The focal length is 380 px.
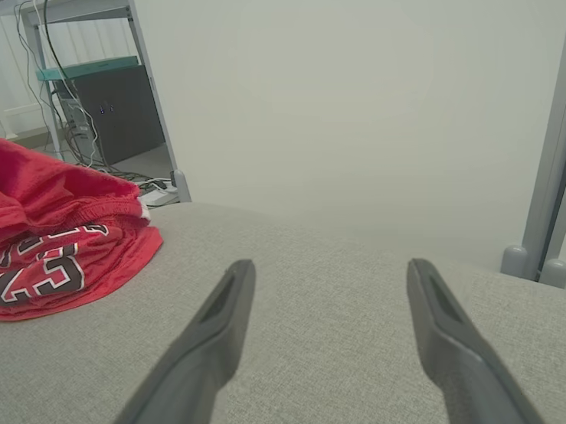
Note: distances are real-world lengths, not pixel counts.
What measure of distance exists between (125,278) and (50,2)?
135.4 cm

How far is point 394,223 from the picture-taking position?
0.775m

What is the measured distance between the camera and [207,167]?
1.123m

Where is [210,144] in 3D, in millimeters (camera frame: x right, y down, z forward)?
(-195, -183, 1068)

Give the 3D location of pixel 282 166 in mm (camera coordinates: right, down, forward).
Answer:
(0, -110, 925)

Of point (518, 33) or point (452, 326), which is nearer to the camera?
point (452, 326)

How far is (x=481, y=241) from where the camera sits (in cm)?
66.5

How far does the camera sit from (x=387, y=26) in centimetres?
63.4

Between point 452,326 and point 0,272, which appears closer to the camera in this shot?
point 452,326

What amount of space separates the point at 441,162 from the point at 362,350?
1.560 ft

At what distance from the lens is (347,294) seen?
360 millimetres

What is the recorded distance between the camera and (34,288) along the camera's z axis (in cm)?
38.1

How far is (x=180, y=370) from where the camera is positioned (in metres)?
0.071

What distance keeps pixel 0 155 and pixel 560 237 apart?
74.4cm

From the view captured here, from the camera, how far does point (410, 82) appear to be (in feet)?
2.104

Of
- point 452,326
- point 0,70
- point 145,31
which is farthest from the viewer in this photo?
point 0,70

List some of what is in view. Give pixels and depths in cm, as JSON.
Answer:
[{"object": "garment", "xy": [49, 250], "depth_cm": 39.3}]

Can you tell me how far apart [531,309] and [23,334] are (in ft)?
1.568
